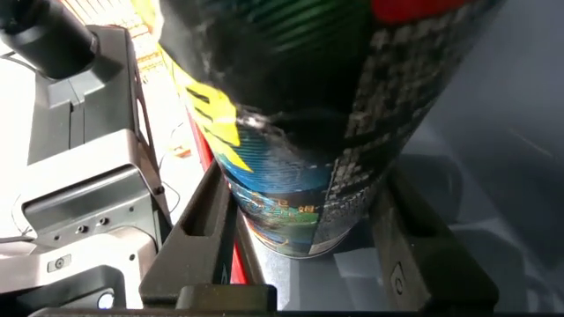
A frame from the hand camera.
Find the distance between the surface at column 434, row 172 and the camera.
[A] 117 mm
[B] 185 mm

B

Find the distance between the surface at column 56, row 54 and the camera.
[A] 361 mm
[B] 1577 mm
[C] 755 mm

A

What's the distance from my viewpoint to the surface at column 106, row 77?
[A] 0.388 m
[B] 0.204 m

A

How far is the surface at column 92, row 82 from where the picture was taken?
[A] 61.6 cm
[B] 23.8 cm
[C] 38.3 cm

C

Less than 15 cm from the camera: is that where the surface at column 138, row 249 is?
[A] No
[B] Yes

A

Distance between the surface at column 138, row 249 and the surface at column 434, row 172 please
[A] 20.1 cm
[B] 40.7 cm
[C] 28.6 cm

C

